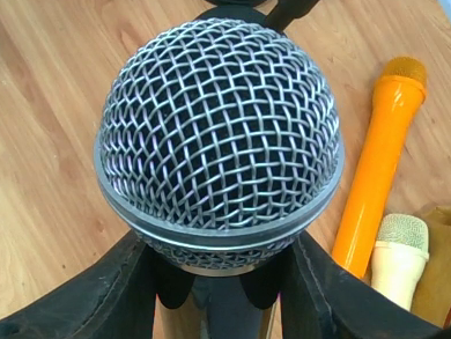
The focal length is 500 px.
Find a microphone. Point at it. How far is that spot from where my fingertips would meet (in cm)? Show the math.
Where the fingertips would meet: pixel (196, 239), depth ~ 14.9 cm
Microphone: pixel (219, 144), depth ~ 8.5 cm
Forward = object depth - fingertip depth = 8.5 - 14.9 = -6.4 cm
Right of the fingertips ~ 0.6 cm
Down from the fingertips ~ -2.4 cm
Straight-line distance = sqrt(forward**2 + right**2 + down**2) = sqrt((-6.4)**2 + 0.6**2 + (-2.4)**2) = 6.9 cm
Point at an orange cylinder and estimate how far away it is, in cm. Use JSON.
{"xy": [399, 88], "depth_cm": 45.4}
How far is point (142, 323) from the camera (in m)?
0.116
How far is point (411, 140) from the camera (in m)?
0.497
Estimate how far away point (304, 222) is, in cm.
9.1
